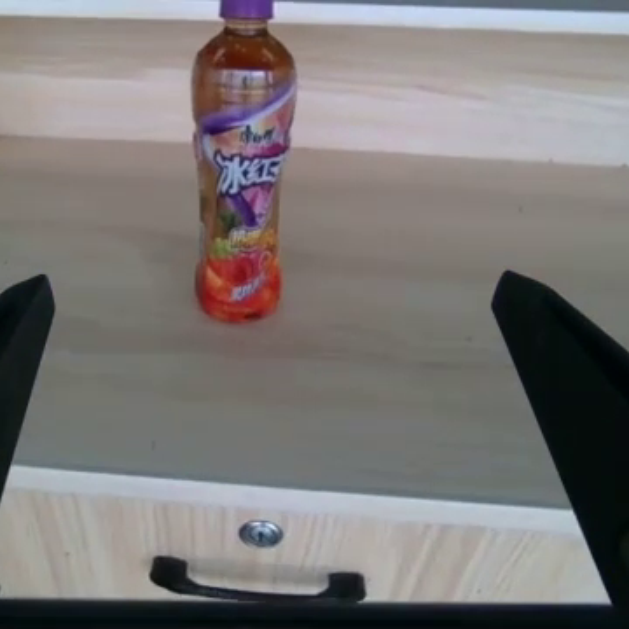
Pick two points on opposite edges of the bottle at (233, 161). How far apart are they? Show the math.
Physical size ≈ 5.2 cm
Edge pixels: (196, 161), (283, 161)
Size in the image = 283 - 196 = 87 px
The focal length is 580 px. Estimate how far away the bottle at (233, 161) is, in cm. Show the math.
Distance = focal length * physical size / size in the image = 580 * 5.2 / 87 = 34.7 cm
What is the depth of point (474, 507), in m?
0.295
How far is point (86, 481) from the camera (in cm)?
30.7
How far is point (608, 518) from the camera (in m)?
0.088
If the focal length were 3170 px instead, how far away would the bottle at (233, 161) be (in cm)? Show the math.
Distance = focal length * physical size / size in the image = 3170 * 5.2 / 87 = 189.5 cm
